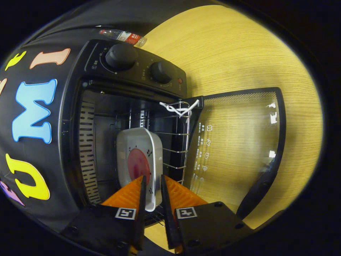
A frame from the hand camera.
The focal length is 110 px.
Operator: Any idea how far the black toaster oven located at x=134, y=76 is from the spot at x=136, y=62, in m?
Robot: 0.025 m
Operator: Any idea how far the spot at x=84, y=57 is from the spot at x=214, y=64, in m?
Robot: 0.218 m
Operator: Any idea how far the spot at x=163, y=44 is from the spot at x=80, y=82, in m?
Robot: 0.380 m
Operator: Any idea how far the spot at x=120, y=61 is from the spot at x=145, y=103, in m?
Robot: 0.079 m
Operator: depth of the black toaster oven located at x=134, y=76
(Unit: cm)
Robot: 11.7 cm
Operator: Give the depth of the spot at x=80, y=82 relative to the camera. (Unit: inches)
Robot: 3.1 in
